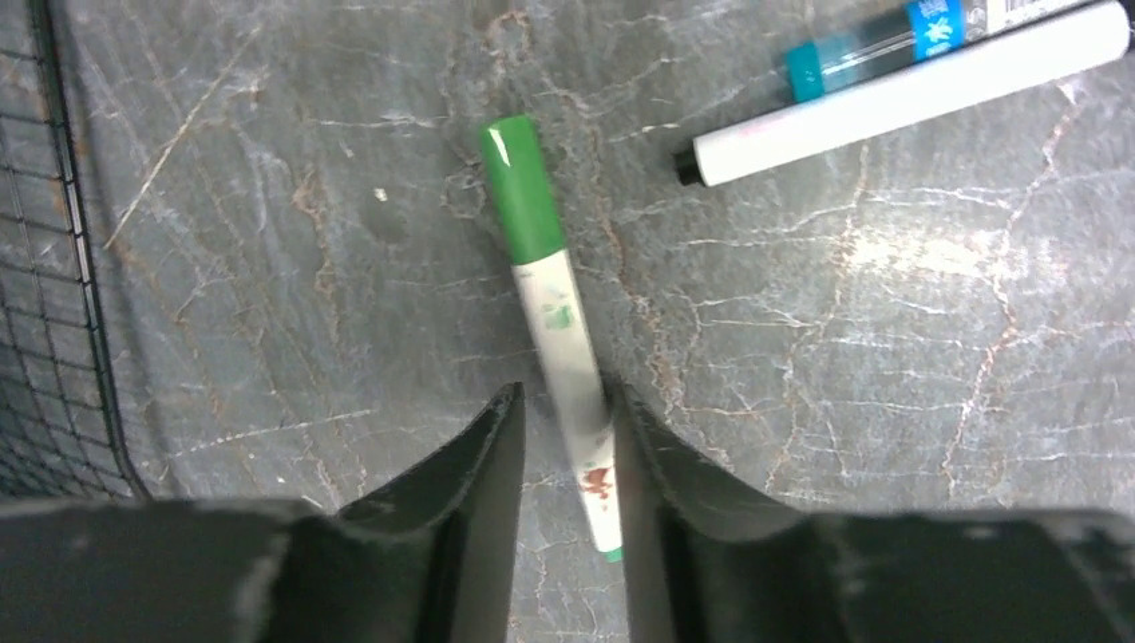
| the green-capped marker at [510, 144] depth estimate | 12 cm |
